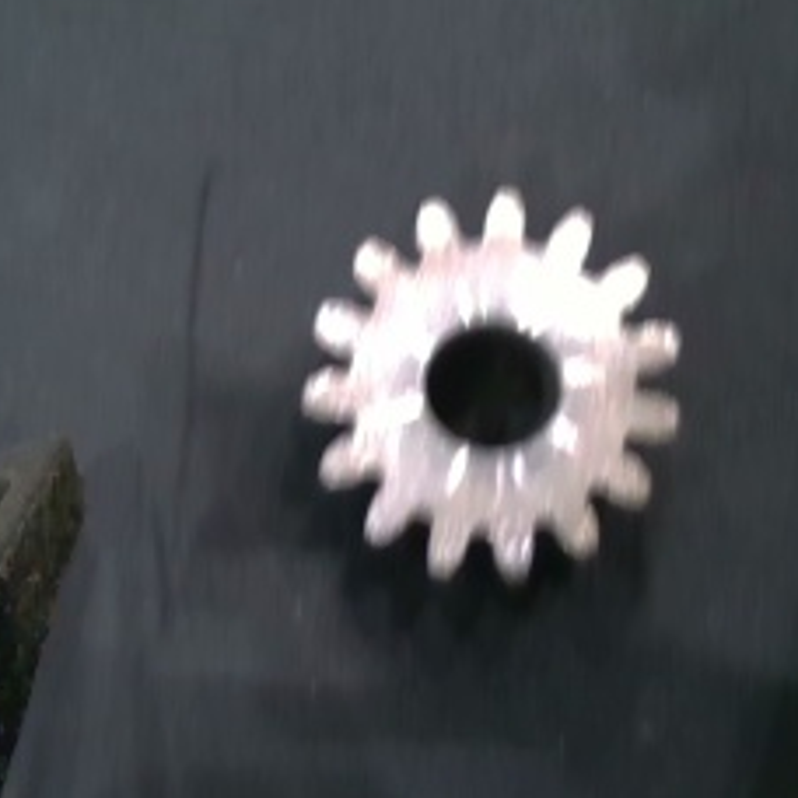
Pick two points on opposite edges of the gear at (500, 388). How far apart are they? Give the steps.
Real size ≈ 3.9 cm
Opposite edges: (342, 358), (675, 421)
Size in pixels = √((675 - 342)² + (421 - 358)²) = 339 px
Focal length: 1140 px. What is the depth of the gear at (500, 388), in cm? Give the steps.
Distance = focal length · real size / size in pixels = 1140 · 3.9 / 339 = 13.1 cm
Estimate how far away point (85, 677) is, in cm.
15.8
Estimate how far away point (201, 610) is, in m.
0.157
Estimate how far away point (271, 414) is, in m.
0.153
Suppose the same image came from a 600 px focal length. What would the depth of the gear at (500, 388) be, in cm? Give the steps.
Distance = focal length · real size / size in pixels = 600 · 3.9 / 339 = 6.9 cm
